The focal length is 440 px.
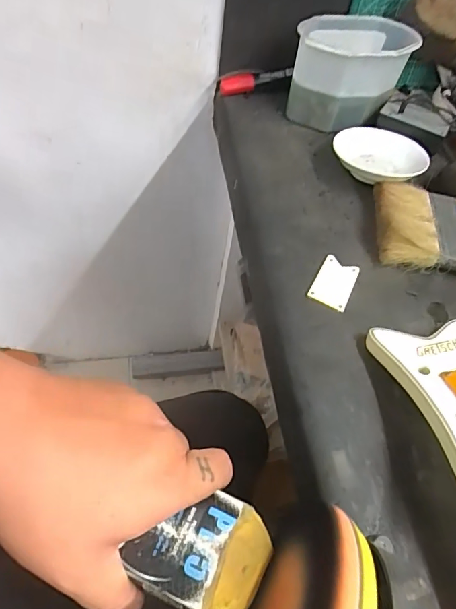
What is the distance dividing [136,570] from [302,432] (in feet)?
0.539

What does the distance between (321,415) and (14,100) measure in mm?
532

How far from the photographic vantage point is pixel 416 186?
0.468 m

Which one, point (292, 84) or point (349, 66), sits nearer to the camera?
point (349, 66)

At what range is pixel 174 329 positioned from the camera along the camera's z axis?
1.041m

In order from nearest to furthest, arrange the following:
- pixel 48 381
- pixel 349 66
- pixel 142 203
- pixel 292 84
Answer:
pixel 48 381, pixel 349 66, pixel 292 84, pixel 142 203

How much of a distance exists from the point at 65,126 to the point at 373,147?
15.92 inches

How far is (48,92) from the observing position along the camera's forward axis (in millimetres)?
546

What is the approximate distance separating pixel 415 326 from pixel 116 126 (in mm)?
466

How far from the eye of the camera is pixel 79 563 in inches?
8.36

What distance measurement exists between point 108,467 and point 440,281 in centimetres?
35.7

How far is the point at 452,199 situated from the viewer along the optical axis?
0.468m

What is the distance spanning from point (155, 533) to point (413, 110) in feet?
1.694

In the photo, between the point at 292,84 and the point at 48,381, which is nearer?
the point at 48,381

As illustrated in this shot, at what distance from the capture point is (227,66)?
22.52 inches

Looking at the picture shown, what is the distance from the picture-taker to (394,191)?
0.455 m

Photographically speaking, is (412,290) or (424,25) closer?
(412,290)

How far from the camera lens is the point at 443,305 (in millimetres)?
414

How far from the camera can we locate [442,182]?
0.479 m

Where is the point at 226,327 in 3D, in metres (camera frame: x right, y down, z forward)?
(-0.002, 0.052, 0.973)

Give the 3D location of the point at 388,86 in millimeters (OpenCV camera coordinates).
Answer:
(193, -262, 527)

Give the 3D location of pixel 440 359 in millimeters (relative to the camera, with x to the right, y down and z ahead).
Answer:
(171, 44, 351)

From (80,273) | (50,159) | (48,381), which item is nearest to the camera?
(48,381)
